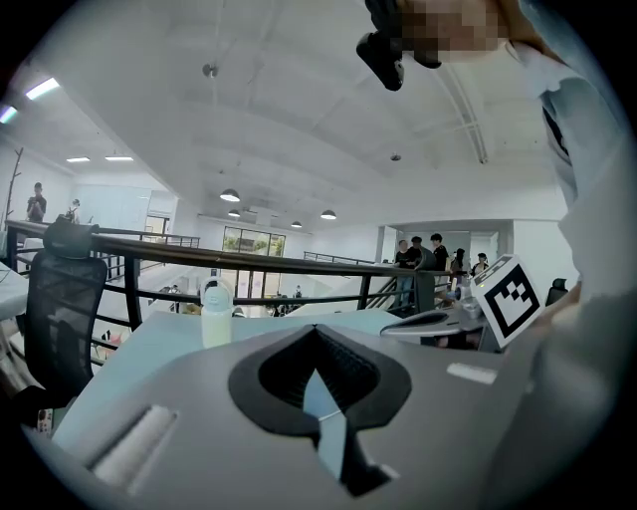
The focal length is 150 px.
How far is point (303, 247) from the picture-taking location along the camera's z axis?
637.3 cm

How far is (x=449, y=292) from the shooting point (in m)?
1.616

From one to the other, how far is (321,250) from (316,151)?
3821 millimetres

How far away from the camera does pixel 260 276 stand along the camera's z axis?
680.7 centimetres

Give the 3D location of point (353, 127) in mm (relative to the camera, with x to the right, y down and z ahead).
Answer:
(828, -2598, 2558)

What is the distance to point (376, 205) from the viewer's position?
4.617m

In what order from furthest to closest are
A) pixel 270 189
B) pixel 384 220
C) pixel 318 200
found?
1. pixel 318 200
2. pixel 270 189
3. pixel 384 220

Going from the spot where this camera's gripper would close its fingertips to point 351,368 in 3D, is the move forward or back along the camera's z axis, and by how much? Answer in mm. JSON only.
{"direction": "back", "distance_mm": 42}

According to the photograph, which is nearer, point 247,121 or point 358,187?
point 247,121

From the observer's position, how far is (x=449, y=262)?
2498 mm

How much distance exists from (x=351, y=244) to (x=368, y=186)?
7.004ft

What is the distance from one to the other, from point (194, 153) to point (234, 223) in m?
3.108

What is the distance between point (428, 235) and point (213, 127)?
675.4cm

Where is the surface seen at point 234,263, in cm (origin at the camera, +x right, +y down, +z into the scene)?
(-36.2, 5.7, 63.1)

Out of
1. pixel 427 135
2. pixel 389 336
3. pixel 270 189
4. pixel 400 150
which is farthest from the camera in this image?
pixel 270 189

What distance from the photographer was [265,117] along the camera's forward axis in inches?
95.24

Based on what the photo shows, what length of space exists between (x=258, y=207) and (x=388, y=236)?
17.145 feet

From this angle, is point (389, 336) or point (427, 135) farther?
point (427, 135)

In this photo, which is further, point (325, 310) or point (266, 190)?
point (266, 190)

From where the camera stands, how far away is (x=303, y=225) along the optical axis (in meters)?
6.566

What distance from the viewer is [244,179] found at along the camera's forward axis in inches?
185.66

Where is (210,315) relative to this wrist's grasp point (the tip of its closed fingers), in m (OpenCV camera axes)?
(-0.272, 0.111, 0.210)

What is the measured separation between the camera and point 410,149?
276.4 centimetres

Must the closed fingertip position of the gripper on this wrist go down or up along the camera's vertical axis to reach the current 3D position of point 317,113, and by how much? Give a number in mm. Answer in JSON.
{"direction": "up", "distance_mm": 2771}

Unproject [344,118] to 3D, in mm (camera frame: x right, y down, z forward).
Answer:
(606, -2636, 2364)

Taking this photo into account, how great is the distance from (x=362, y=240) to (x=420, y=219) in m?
2.012

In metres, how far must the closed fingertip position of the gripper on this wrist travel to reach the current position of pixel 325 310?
2.528
